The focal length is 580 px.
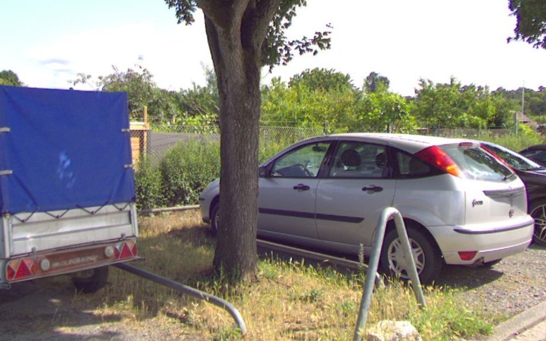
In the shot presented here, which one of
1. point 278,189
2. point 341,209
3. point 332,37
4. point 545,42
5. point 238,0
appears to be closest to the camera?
point 238,0

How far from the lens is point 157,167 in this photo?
37.5 feet

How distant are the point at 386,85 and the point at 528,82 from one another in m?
19.1

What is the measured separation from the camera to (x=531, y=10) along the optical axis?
50.5 feet

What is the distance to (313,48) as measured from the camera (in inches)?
229

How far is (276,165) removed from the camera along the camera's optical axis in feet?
24.1

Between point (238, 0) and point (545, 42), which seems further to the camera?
point (545, 42)

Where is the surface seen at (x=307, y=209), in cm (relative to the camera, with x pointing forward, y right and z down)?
(683, 37, 42)

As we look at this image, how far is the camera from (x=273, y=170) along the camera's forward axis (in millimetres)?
7306

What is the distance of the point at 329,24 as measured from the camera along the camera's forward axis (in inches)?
222

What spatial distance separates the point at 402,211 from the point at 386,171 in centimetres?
44

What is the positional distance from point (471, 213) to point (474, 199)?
13cm

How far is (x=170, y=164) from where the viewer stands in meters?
10.8

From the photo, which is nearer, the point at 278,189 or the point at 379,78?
the point at 278,189

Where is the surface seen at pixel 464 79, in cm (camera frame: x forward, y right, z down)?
(3501, 1076, -506)

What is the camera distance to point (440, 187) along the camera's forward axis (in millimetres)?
5849

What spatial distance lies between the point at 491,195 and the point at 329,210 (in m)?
1.60

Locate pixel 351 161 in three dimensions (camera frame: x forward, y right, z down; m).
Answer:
(6.87, 0.87, -0.11)

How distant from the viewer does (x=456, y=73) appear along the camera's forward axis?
3516 cm

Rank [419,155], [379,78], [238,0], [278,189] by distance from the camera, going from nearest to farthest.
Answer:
1. [238,0]
2. [419,155]
3. [278,189]
4. [379,78]

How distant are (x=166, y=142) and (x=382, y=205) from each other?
6662 millimetres

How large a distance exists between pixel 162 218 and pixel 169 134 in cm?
369

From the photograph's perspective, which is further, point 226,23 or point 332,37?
point 332,37
